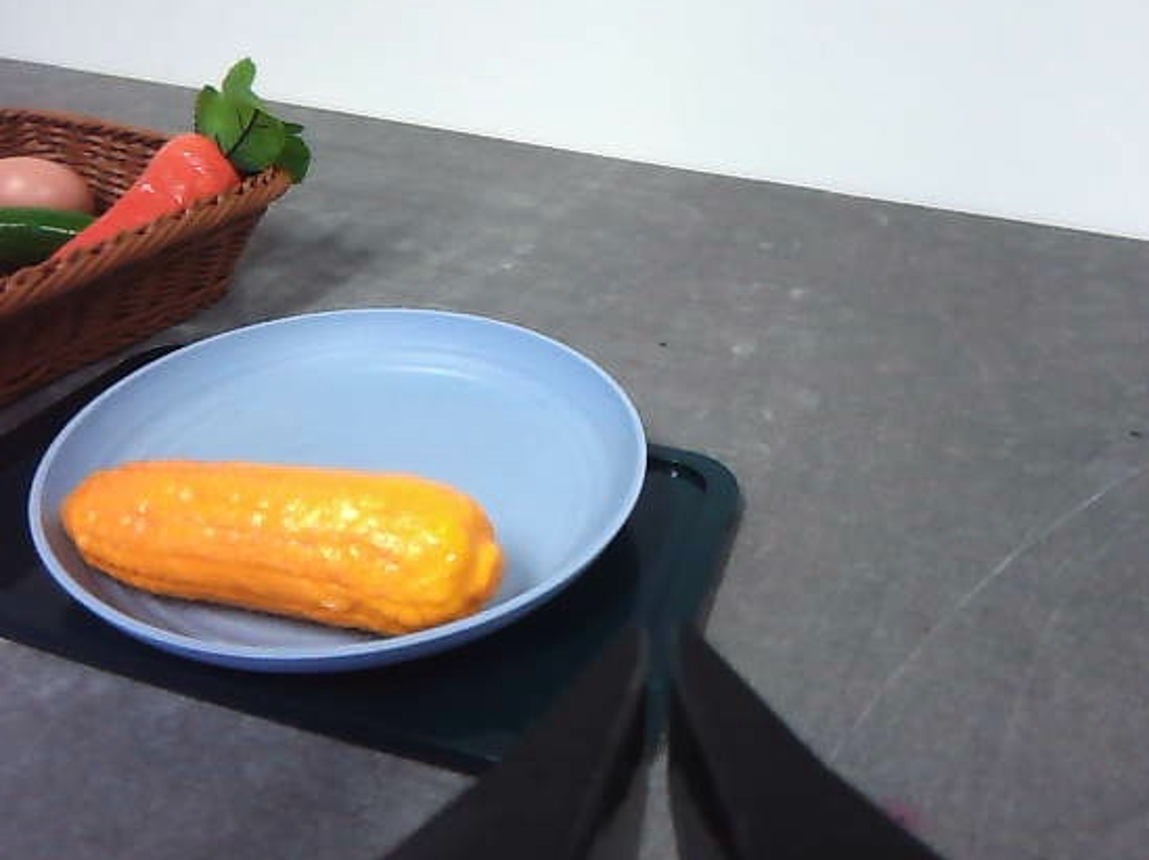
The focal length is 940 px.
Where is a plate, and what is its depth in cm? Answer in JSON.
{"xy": [480, 404], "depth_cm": 39.2}
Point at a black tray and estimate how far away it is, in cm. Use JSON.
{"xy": [457, 708], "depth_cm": 27.0}
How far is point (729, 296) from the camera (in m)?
0.531
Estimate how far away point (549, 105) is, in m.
0.719
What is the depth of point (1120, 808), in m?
0.262
